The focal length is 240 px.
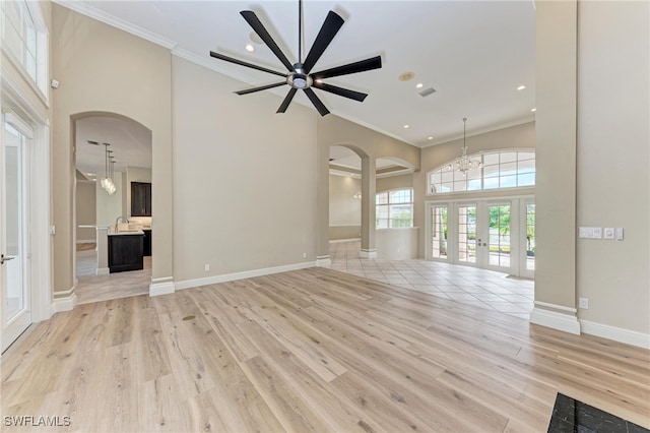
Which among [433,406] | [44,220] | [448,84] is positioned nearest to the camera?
[433,406]

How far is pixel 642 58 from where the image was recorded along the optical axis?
235cm

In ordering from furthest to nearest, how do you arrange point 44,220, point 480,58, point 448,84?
point 448,84
point 480,58
point 44,220

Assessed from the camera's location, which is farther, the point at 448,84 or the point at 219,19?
the point at 448,84

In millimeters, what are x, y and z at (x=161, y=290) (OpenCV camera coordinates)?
(-2624, 1185, 3842)

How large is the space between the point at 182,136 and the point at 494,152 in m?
8.02

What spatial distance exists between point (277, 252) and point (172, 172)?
2521mm

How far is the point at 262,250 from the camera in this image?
5062mm

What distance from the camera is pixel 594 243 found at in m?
2.58

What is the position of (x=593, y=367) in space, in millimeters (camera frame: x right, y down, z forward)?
(2298, 1290, 2041)

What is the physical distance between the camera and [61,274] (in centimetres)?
316

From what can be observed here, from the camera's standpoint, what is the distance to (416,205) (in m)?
8.77

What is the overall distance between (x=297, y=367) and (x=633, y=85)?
4.24 meters

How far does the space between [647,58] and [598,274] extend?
86.1 inches

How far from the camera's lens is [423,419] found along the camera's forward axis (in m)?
1.51

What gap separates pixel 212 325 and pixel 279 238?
2675 mm

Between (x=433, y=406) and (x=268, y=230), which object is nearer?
(x=433, y=406)

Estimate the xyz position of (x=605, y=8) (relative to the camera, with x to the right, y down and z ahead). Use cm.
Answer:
(296, -219, 252)

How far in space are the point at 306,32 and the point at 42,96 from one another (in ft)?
11.1

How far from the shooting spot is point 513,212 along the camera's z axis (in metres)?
6.57

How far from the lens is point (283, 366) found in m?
2.05

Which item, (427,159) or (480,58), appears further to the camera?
(427,159)

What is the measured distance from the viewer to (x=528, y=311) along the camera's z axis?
3.25m
